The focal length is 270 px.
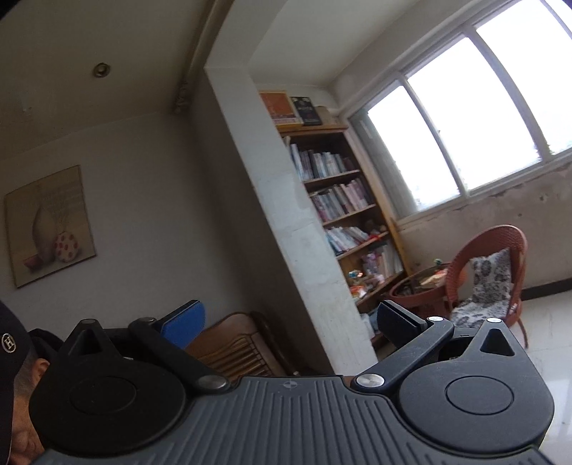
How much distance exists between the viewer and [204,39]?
1.13 m

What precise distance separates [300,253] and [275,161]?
0.51 m

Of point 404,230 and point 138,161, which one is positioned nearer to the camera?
point 138,161

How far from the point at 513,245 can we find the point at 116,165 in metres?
2.44

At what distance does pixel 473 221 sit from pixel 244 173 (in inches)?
71.07

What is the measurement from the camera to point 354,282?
1876 millimetres

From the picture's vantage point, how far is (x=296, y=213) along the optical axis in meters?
1.34

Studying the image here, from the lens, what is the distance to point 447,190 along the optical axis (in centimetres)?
194.0

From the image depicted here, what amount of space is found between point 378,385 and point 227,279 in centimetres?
161.6

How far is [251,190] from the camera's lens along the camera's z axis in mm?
1290

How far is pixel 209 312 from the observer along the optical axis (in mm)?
1493

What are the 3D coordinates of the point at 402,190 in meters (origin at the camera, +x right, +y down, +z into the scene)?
(1.005, -0.498, 2.262)

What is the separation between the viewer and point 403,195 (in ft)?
7.47

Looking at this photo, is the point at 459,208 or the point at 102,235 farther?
the point at 459,208

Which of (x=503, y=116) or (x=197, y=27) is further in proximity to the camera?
(x=503, y=116)

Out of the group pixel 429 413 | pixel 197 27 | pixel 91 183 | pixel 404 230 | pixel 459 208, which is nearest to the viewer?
pixel 429 413

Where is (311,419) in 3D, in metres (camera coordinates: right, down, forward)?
(0.004, 0.035, 0.046)

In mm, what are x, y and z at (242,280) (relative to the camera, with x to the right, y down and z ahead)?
(-311, 226, 1642)

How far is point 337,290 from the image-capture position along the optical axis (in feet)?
4.46

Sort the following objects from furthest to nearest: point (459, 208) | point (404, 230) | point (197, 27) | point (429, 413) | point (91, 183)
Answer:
point (404, 230) → point (459, 208) → point (91, 183) → point (197, 27) → point (429, 413)

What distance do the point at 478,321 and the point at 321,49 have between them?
218.1cm

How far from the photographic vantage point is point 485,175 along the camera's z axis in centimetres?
164.6

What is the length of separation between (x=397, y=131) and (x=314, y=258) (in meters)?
1.58
